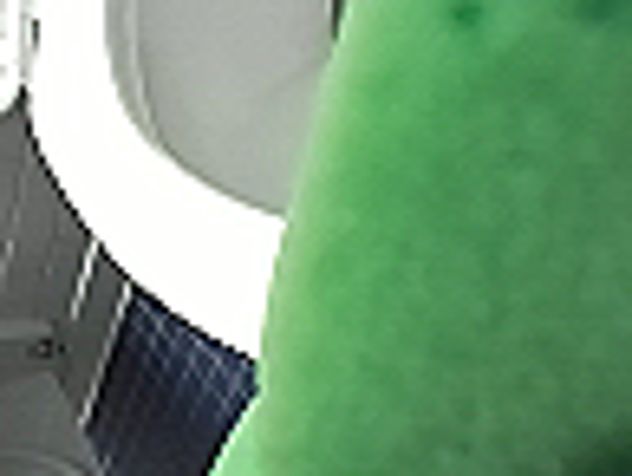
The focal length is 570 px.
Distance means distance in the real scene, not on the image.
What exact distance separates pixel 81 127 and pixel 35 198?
0.58m

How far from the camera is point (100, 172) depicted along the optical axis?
370 mm

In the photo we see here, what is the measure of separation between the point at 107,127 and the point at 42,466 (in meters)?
0.80

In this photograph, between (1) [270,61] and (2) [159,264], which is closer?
(2) [159,264]

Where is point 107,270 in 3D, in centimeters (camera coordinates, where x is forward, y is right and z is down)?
(108.4, -40.2, 6.3)

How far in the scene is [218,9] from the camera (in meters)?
0.46

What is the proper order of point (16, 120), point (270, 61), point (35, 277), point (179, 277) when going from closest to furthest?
point (179, 277) → point (270, 61) → point (16, 120) → point (35, 277)

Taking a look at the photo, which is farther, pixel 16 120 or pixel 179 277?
pixel 16 120

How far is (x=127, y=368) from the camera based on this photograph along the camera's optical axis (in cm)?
119.8

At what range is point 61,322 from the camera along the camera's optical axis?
1.08 metres

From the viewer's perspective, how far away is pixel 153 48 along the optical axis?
1.413 ft

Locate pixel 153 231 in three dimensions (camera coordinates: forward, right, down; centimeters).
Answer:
(35.2, -10.2, -0.4)

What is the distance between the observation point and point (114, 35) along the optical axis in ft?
1.27

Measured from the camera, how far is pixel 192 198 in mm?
339

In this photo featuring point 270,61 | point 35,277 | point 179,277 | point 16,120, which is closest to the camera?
point 179,277

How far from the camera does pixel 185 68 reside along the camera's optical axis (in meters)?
0.45

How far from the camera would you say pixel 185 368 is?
107.7 cm

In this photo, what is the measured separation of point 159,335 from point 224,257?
0.85 meters

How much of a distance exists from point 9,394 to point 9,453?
12.7 centimetres

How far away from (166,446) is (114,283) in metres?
0.35

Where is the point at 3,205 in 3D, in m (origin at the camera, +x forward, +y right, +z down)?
(0.852, -0.478, -0.050)

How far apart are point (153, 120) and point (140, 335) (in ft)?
2.72
